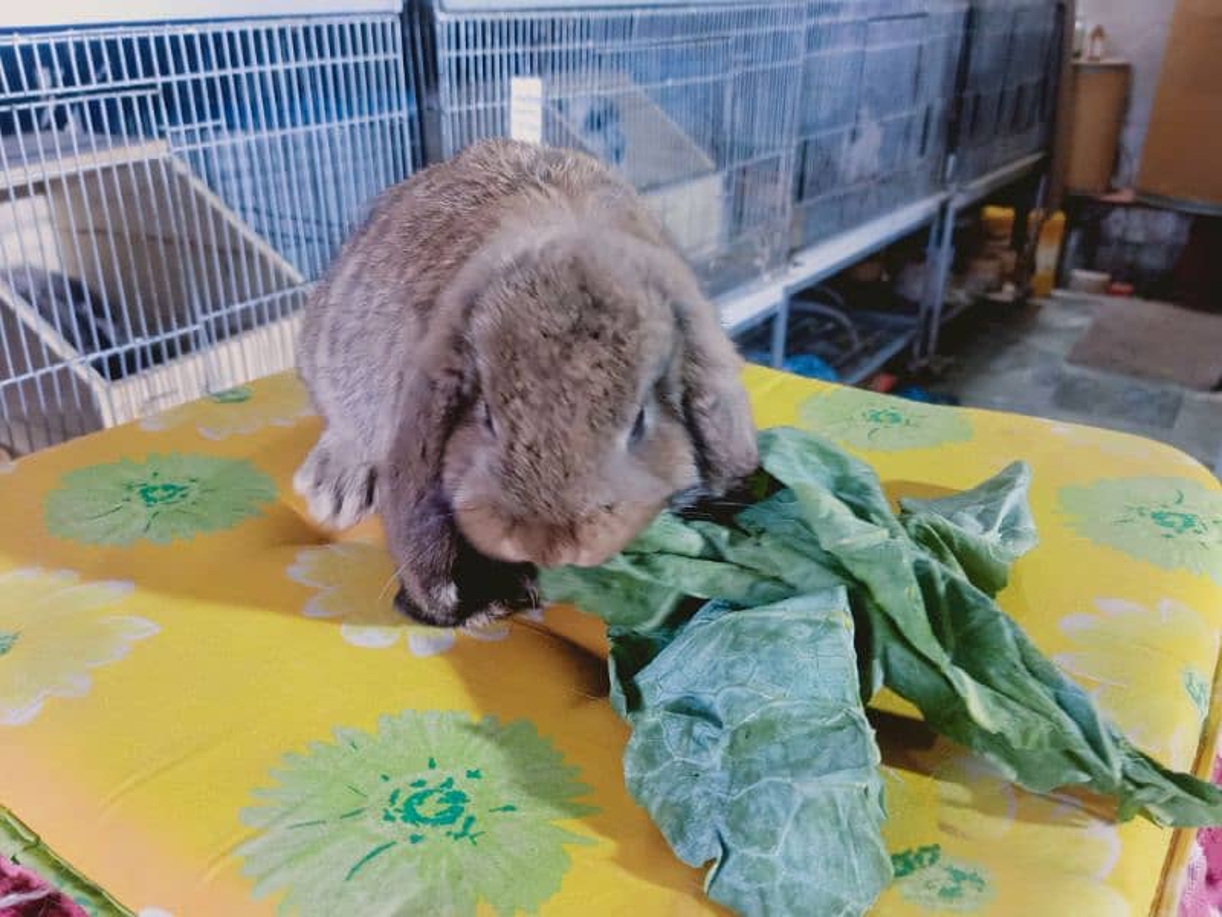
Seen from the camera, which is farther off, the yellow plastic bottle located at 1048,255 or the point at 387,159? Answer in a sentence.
The yellow plastic bottle located at 1048,255 is deeper.
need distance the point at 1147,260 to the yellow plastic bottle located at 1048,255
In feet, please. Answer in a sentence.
They're about 0.8 feet apart.
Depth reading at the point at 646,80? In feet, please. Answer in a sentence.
That's 6.4 feet.
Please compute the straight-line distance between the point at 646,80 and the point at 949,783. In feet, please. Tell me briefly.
~3.9 feet
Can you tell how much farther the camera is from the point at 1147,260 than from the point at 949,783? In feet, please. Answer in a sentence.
Depth difference is 9.2 feet.
